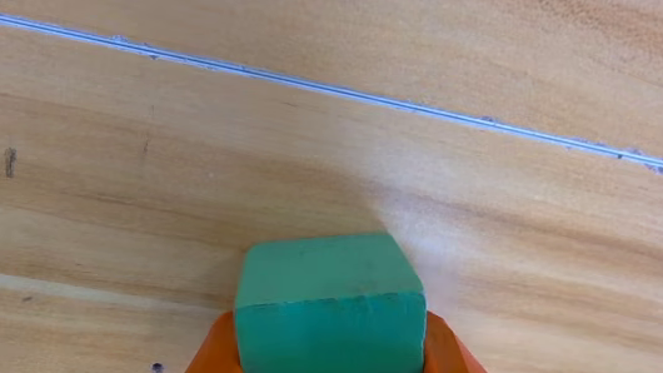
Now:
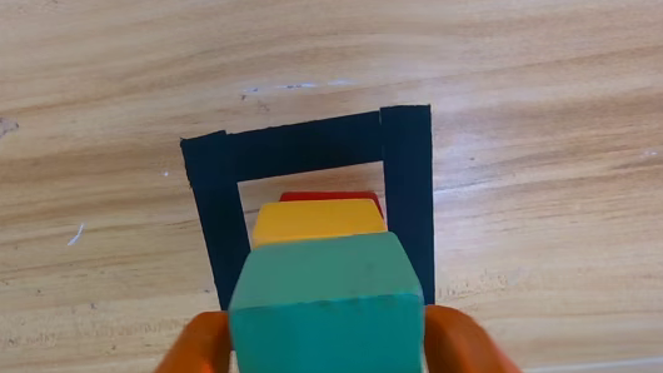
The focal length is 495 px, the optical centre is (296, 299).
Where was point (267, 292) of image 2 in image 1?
moved
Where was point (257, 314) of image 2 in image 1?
moved
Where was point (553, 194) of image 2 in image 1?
out of view
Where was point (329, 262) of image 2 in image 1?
moved
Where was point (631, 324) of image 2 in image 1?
out of view
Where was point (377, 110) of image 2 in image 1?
out of view
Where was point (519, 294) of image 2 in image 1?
out of view
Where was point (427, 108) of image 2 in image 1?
out of view
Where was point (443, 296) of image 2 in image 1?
out of view
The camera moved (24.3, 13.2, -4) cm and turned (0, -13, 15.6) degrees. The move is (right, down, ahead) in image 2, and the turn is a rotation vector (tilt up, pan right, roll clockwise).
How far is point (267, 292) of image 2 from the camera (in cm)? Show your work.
Match in image 1: it moved, so can't triangulate
Depth by eye: about 11.1 cm
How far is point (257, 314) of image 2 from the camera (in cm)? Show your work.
Match in image 1: it moved, so can't triangulate
Depth by eye: about 10.7 cm
